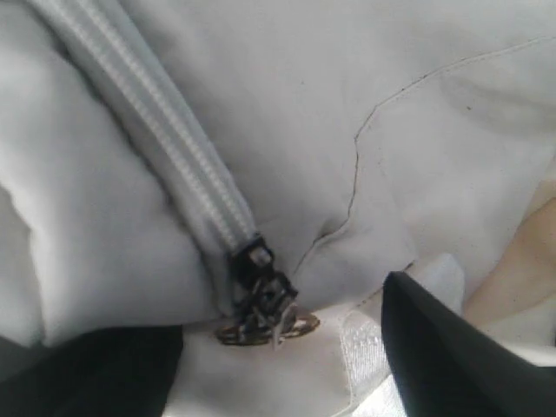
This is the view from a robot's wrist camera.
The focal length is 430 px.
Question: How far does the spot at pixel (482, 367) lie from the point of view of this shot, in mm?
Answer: 73mm

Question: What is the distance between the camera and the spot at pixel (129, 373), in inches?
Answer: 3.2in

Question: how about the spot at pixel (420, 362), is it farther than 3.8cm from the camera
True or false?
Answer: True

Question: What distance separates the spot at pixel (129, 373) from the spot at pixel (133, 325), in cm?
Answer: 0.9cm

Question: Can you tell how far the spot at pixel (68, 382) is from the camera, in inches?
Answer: 2.7in

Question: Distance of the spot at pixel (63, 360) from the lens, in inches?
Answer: 2.9in

